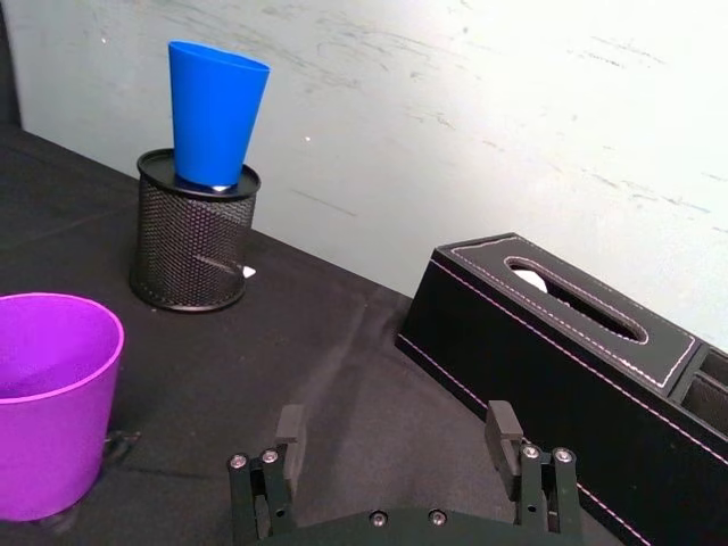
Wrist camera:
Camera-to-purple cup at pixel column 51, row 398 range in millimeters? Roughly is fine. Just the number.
147
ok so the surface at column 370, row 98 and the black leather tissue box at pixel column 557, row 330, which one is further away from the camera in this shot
surface at column 370, row 98
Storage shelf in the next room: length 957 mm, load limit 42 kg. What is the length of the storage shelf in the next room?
The storage shelf is 957 mm long.
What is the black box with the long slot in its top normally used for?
Holding and dispensing tissues.
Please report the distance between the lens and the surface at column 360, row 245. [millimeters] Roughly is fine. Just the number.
757
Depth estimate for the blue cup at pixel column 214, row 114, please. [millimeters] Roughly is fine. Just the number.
279
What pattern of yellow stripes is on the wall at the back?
None; the wall is pale with scuff marks.
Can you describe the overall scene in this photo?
Several containers sit on a dark cloth-like surface in front of a pale, scuffed wall. There are two brightly coloured cups, a black mesh holder and a black box with contrasting stitching. The two fingers of a gripper reach in from the bottom edge.
